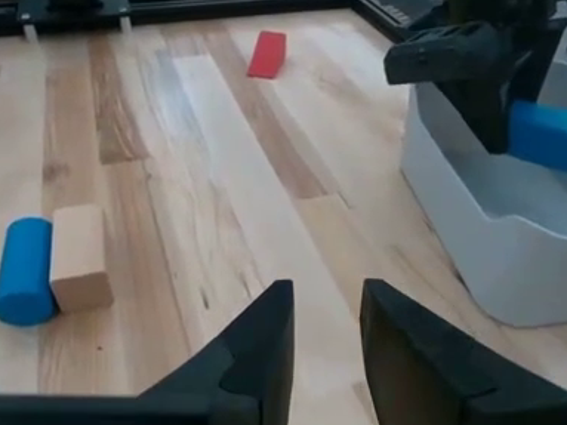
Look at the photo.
Q: If the tan block at (80, 288) swapped spots with whatever lies at the centre of the frame, would the tan block at (80, 288) head right or left?
(a) left
(b) right
A: b
Q: If the tan block at (80, 288) stays put and the blue block at (558, 136) is nudged so they separate, which way is the blue block at (558, 136) nudged, left or right, as the camera sees it?
(a) left
(b) right
A: b
Q: Which way must the camera pan, right or left, for the blue block at (558, 136) to arrive at the middle of the frame?
(a) left
(b) right
A: b
